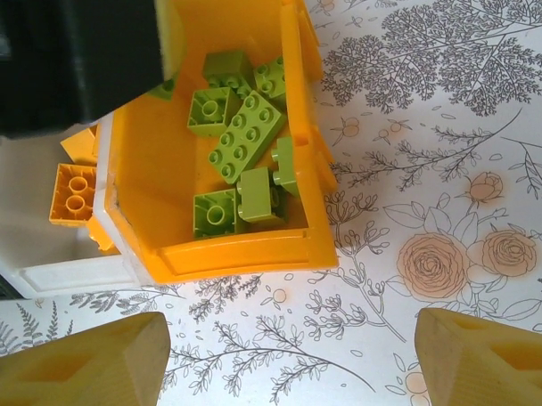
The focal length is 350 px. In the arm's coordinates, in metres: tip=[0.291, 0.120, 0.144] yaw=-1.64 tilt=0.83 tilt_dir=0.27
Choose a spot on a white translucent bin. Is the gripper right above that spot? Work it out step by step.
White translucent bin: pixel (34, 267)
Spot straight below the gripper: (364, 318)
Error right in the image ≈ -0.224 m
Error up in the image ≈ 0.036 m
Image right, in the arm's axes = (cos(yaw), sin(yaw)) = (cos(-1.64), sin(-1.64)) = (-0.069, -0.998)
Image up, in the arm's axes = (-sin(yaw), cos(yaw)) = (0.998, -0.069)
Move = error right · image right + error up · image up = -0.224 · (-0.069, -0.998) + 0.036 · (0.998, -0.069) = (0.051, 0.221) m
New position = tip + move = (0.291, 0.120) + (0.051, 0.221) = (0.342, 0.341) m
Distance to move = √(0.051² + 0.221²) = 0.227 m
Lined up (within 0.02 m)? 0.227 ≥ 0.02, so no
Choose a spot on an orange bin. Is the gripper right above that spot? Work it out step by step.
Orange bin: pixel (159, 166)
Spot straight below the gripper: (364, 318)
Error right in the image ≈ -0.120 m
Error up in the image ≈ 0.097 m
Image right, in the arm's axes = (cos(yaw), sin(yaw)) = (cos(-1.64), sin(-1.64)) = (-0.069, -0.998)
Image up, in the arm's axes = (-sin(yaw), cos(yaw)) = (0.998, -0.069)
Move = error right · image right + error up · image up = -0.120 · (-0.069, -0.998) + 0.097 · (0.998, -0.069) = (0.105, 0.113) m
New position = tip + move = (0.291, 0.120) + (0.105, 0.113) = (0.396, 0.233) m
Distance to move = √(0.105² + 0.113²) = 0.154 m
Lined up (within 0.02 m)? 0.154 ≥ 0.02, so no
